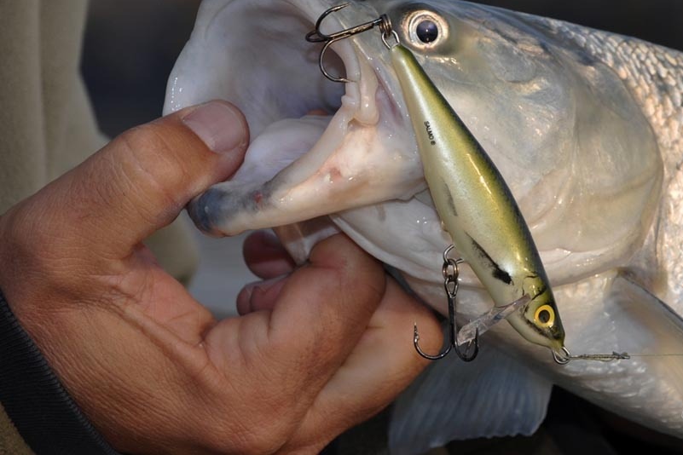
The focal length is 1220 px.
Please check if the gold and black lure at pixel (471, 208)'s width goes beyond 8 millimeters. yes
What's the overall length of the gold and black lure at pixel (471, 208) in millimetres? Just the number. 105
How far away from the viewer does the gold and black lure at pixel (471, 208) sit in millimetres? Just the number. 303
